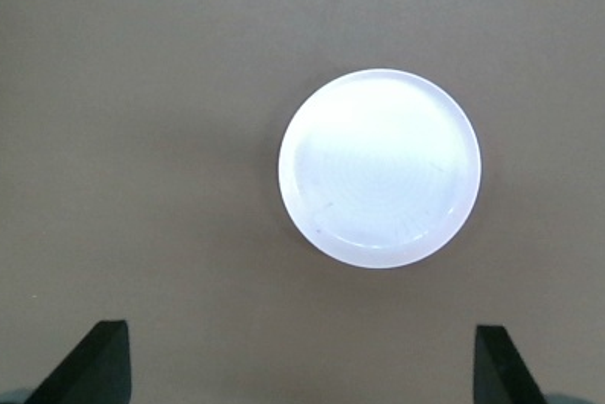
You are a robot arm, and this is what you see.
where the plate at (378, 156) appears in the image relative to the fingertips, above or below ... above
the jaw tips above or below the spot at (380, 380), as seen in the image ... above
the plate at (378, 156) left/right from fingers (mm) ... 44 to the right
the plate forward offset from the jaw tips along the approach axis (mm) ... 382
